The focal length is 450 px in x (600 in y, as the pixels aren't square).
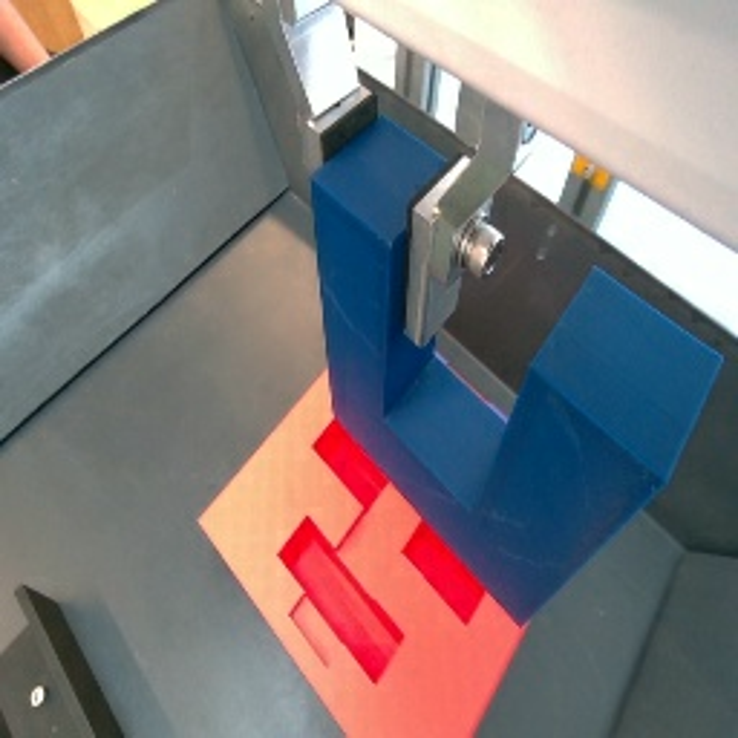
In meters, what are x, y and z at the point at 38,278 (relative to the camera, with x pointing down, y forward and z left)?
(-0.070, 0.459, 0.332)

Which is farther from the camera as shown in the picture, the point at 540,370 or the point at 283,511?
the point at 283,511

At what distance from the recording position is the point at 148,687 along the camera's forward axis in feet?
1.18

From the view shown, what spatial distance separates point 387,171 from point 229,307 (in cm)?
42.5

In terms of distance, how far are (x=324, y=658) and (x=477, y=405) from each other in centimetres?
23.1

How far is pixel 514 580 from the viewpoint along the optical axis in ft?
0.52

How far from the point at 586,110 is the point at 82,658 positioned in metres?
0.45

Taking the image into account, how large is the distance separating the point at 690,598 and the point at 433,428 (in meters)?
0.34

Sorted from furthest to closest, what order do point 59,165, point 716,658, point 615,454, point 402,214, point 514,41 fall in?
point 59,165, point 716,658, point 402,214, point 615,454, point 514,41

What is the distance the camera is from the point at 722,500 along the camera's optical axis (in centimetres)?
35.2

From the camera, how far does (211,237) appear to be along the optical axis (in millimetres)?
546

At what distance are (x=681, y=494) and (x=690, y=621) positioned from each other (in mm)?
76

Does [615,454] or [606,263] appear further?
[606,263]

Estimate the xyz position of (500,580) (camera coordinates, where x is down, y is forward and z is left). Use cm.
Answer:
(5.9, 16.6, -5.2)

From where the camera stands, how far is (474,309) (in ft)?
1.56

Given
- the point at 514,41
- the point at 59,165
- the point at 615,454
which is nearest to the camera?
the point at 514,41

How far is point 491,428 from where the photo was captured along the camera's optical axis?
0.16 metres

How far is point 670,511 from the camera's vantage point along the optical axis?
0.40 metres

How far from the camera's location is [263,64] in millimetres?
535

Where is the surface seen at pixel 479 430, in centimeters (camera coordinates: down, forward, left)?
(1.7, 16.3, -4.3)

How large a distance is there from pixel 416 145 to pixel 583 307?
5.8 cm

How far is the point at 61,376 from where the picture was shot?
470 mm

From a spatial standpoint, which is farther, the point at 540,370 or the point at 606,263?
the point at 606,263
